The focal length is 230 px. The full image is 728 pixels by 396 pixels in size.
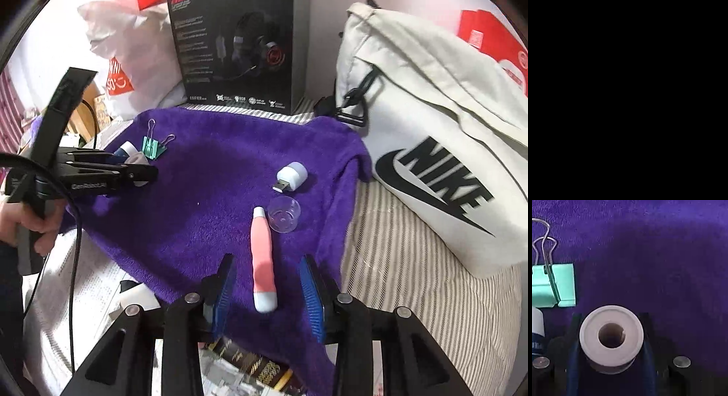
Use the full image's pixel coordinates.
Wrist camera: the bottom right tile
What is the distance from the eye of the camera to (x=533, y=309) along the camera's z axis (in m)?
0.102

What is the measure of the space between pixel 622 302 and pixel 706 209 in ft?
0.394

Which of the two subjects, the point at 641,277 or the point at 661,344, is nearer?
the point at 661,344

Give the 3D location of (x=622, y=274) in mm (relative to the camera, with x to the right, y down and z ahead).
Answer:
(-5, -16, 151)

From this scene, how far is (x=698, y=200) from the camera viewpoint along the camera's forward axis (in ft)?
0.596

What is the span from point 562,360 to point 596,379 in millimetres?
45

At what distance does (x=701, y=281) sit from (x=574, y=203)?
4.26 inches

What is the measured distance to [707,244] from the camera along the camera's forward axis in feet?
0.579

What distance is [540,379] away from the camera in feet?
0.234

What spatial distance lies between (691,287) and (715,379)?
0.089 metres

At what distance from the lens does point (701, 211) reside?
0.186 m

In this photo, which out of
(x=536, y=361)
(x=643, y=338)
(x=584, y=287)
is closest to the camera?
(x=536, y=361)

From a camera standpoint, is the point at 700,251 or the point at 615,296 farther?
the point at 700,251

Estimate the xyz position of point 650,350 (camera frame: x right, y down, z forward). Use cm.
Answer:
(0.9, 2.2, 9.2)

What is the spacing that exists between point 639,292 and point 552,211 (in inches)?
3.27

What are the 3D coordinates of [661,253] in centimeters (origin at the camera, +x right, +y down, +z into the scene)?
(2.4, -3.2, 16.4)

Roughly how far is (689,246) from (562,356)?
13.0 centimetres

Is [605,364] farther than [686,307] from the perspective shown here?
No

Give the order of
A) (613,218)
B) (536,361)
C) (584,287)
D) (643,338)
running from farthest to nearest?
1. (613,218)
2. (584,287)
3. (643,338)
4. (536,361)

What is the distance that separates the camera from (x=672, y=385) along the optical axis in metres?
0.077

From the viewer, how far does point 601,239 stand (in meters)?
0.158

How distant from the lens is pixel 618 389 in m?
0.122

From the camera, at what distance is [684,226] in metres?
0.179
